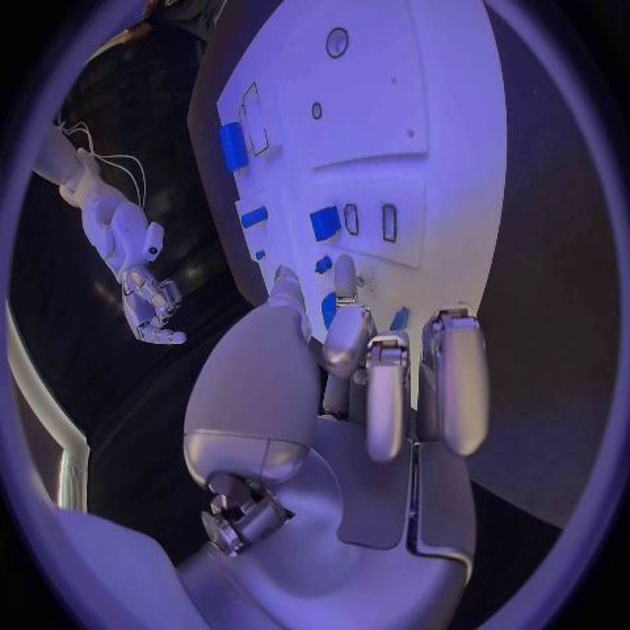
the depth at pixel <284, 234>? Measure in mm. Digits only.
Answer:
254
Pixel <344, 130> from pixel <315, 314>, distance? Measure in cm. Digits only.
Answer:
21.3
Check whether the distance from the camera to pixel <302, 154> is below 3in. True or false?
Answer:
false
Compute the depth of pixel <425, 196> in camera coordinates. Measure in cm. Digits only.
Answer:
10.3
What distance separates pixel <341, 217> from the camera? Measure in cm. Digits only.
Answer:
16.5
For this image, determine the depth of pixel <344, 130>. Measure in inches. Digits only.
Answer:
4.4
